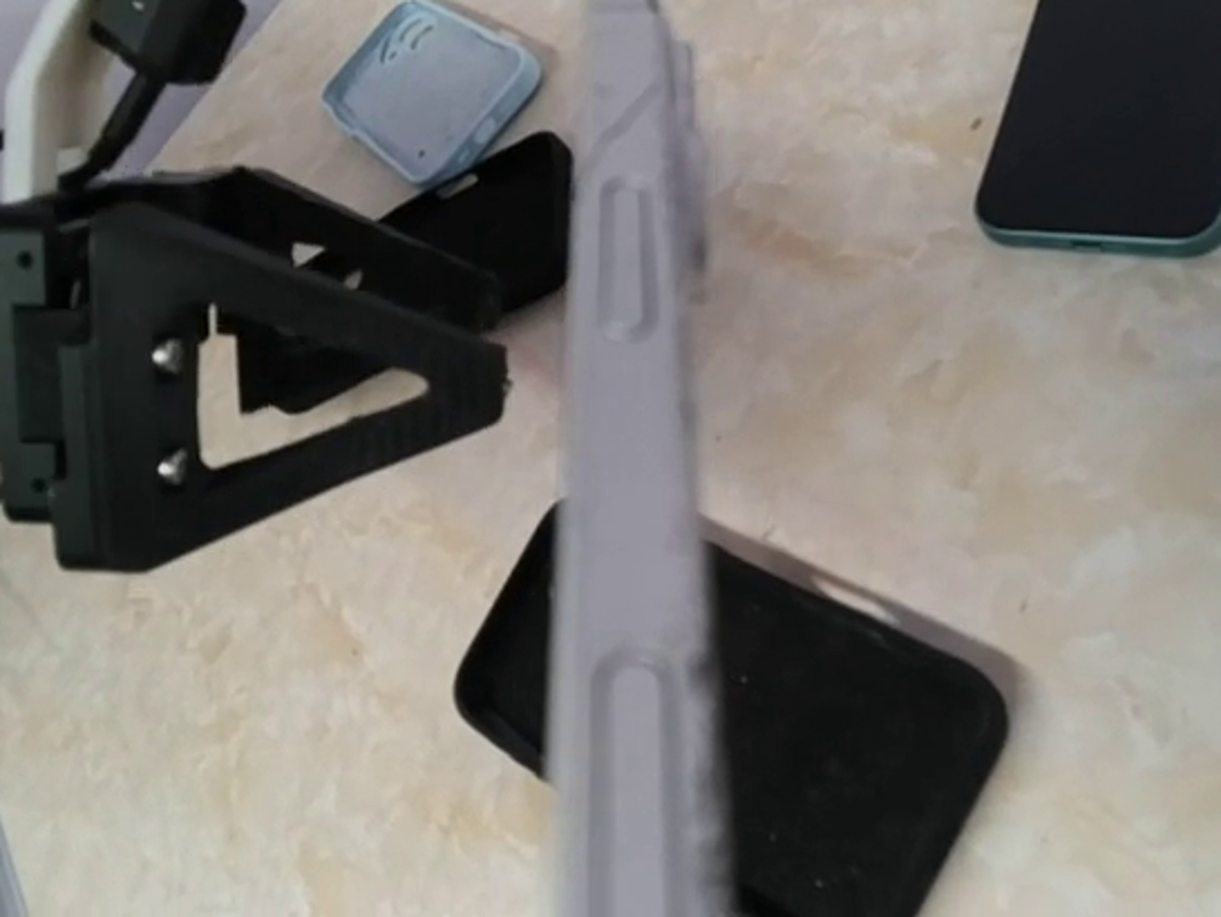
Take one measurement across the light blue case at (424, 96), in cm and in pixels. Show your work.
Physical span ≈ 7.7 cm
Edges: (378, 152), (482, 27)
Span in pixels = √((482 − 378)² + (152 − 27)²) = 163 px
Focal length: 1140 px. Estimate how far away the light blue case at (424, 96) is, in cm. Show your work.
Distance = focal length × physical span ÷ span in pixels = 1140 × 7.7 ÷ 163 = 53.9 cm
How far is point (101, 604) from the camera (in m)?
0.47
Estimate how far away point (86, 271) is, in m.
0.21
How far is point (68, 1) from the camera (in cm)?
22.2
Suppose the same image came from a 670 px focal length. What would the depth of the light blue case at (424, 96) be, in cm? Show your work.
Distance = focal length × physical span ÷ span in pixels = 670 × 7.7 ÷ 163 = 31.7 cm
